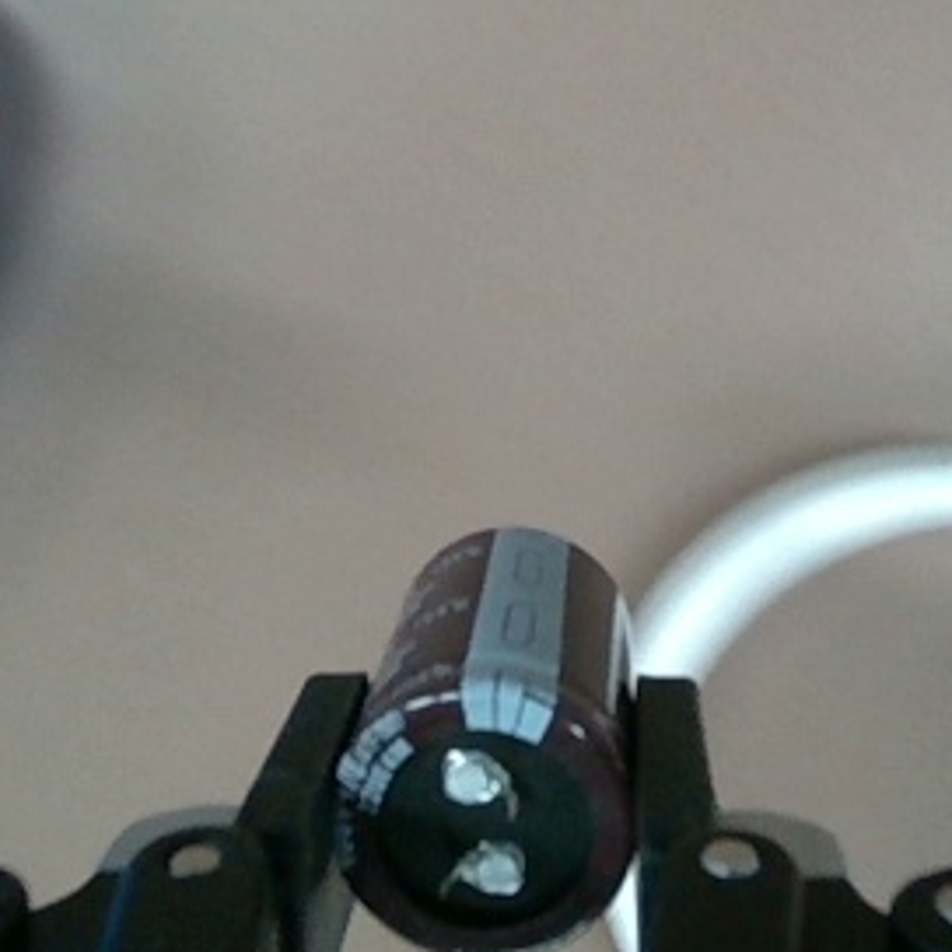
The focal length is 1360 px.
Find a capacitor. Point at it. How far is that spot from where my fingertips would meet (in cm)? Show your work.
Where the fingertips would meet: pixel (496, 804), depth ≈ 16.4 cm
Capacitor: pixel (488, 764), depth ≈ 13.1 cm
Ahead = object depth - fingertip depth = 13.1 - 16.4 = -3.3 cm
Right of the fingertips ≈ 0.1 cm
Down from the fingertips ≈ -1.6 cm
Distance = √(ahead² + right² + down²) = √((-3.3)² + 0.1² + (-1.6)²) = 3.7 cm
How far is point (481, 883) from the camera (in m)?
0.133
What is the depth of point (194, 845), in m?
0.119
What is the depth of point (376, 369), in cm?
31.6
